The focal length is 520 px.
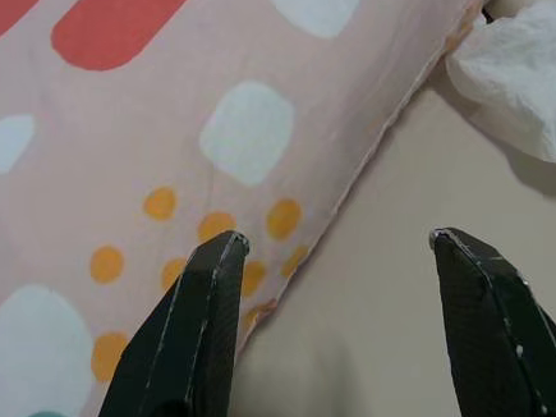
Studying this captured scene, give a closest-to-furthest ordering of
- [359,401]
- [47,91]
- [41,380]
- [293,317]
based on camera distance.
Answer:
[41,380]
[47,91]
[359,401]
[293,317]

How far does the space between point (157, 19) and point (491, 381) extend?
0.193 metres

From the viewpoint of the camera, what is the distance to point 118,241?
0.620 feet

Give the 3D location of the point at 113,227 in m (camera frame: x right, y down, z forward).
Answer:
(-0.059, 0.007, 0.190)

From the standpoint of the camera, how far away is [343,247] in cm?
29.3

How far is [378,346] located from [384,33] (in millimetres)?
151

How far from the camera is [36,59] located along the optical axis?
0.718ft

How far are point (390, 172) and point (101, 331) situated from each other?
19.3 cm

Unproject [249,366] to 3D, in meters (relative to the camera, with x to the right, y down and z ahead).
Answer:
(-0.014, 0.081, 0.271)

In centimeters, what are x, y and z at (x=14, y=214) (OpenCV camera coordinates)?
(-9.6, 0.2, 19.4)

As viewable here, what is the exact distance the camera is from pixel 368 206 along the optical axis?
303 millimetres

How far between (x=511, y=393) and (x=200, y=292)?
0.049 metres

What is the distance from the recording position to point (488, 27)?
0.298 m

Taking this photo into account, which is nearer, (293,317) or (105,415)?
(105,415)

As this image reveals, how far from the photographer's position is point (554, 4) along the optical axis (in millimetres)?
284

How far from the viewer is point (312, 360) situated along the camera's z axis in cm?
26.5

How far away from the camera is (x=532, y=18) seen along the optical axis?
28.4 cm

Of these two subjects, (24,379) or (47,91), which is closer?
(24,379)

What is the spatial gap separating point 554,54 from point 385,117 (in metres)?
0.116

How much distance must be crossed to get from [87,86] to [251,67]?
65 millimetres

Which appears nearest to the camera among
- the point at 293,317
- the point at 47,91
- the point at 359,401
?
the point at 47,91

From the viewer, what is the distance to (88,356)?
18.4 cm
